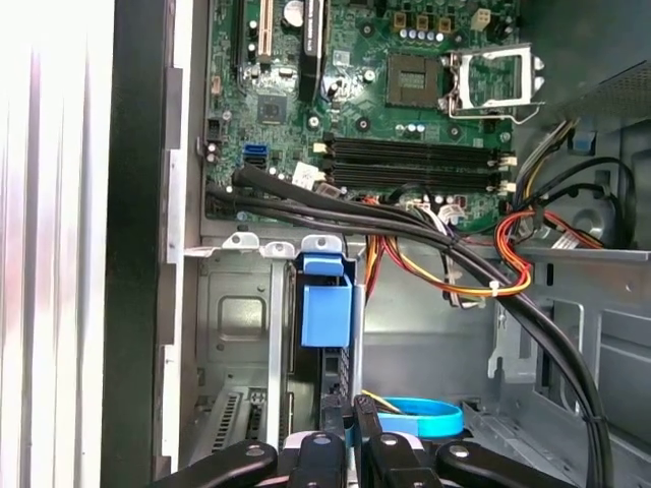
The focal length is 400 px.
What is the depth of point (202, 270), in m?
0.318
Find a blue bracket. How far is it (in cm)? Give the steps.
Position in the image: (327, 304)
Opposite edges: (326, 347), (328, 255)
Apparent size = √((328 - 326)² + (347 - 255)²) = 92 px
Real size ≈ 4.0 cm
Depth = focal length · real size / apparent size = 400 · 4.0 / 92 = 17.4 cm
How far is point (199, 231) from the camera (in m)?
0.302
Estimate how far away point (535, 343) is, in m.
0.287
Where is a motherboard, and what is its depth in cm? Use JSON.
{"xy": [327, 90], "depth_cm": 31.1}
